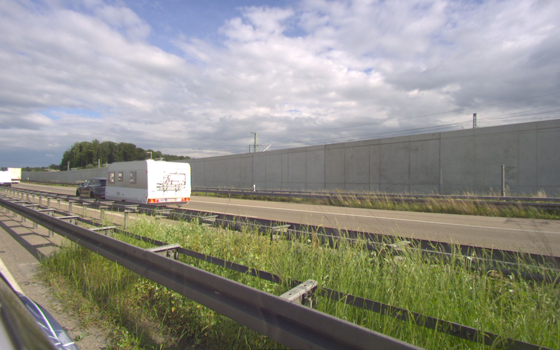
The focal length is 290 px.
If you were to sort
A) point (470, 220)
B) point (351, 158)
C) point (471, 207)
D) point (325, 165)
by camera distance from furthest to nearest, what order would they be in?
point (325, 165) > point (351, 158) > point (471, 207) > point (470, 220)

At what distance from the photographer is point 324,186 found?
2822cm

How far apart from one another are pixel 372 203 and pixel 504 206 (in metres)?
6.88

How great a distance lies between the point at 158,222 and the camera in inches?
408

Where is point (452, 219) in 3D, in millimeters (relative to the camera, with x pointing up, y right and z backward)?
(-1922, 7757, -12740)

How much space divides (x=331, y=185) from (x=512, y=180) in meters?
13.3

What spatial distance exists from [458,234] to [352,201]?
37.1 feet

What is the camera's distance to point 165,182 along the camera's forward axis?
11.7 meters

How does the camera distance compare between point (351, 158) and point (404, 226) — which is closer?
point (404, 226)

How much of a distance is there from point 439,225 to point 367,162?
15576 mm

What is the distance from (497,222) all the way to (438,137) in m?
11.7

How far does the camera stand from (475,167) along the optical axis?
2020cm

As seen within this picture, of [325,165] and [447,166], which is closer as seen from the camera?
[447,166]

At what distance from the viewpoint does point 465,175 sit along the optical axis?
67.5 ft

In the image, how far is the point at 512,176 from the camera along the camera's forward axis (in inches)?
743

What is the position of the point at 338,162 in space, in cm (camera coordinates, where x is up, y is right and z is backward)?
(108, 589, -2720)

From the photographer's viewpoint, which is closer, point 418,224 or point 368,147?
point 418,224

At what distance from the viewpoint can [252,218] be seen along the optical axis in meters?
11.9

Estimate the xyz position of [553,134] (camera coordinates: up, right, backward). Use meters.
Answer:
(2.31, 16.81, -17.61)

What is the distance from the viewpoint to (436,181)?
21.8 metres

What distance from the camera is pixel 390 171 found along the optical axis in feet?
78.9

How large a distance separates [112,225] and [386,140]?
69.7 feet

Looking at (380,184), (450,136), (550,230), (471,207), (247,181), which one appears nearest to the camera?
(550,230)
